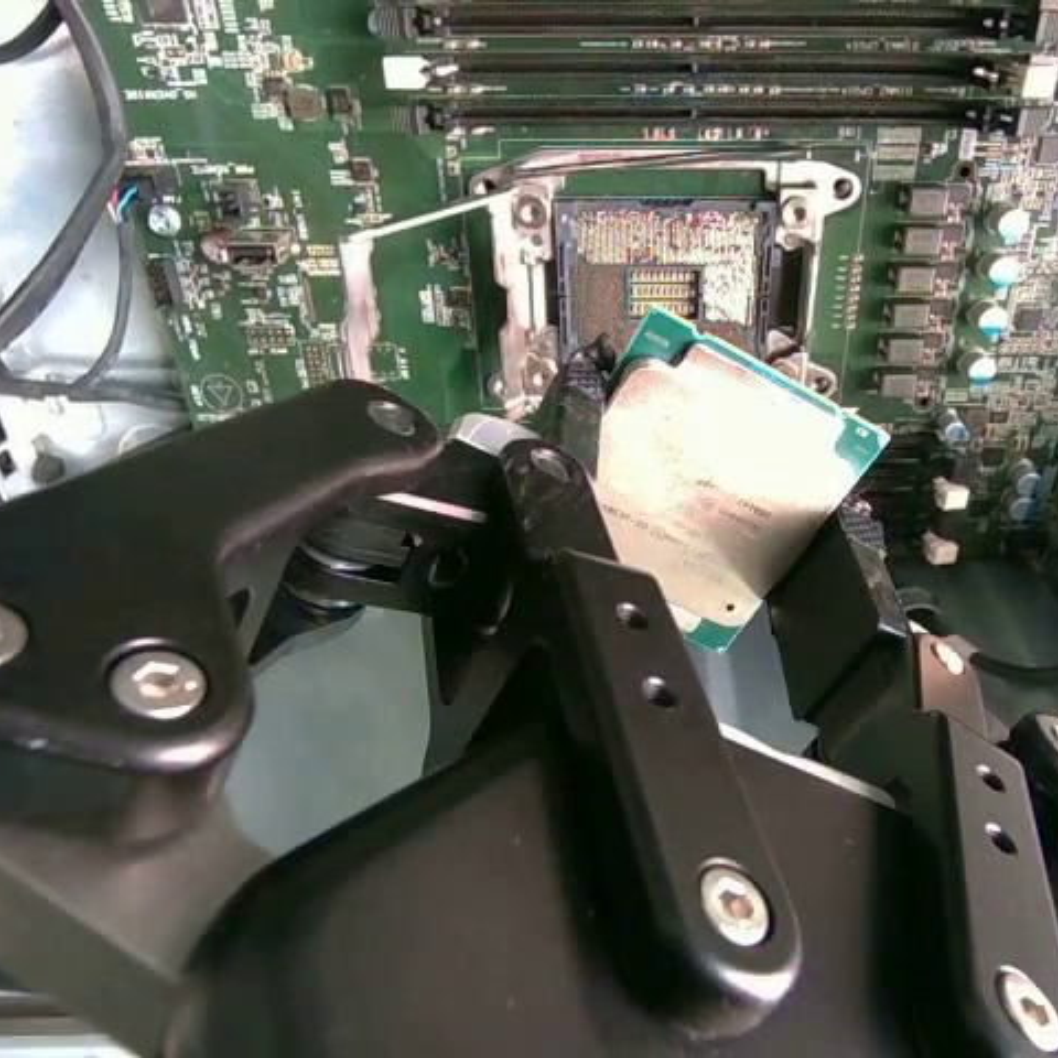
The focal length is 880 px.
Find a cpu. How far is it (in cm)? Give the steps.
Pixel: (728, 499)
Edge pixels: (604, 412), (804, 545)
Size in pixels = sqrt((804 - 604)^2 + (545 - 412)^2) = 240 px
Physical size: about 4.0 cm
Distance = focal length * physical size / size in pixels = 880 * 4.0 / 240 = 14.7 cm
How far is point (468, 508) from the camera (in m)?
0.113
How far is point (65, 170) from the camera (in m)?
0.238
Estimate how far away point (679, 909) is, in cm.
6.1
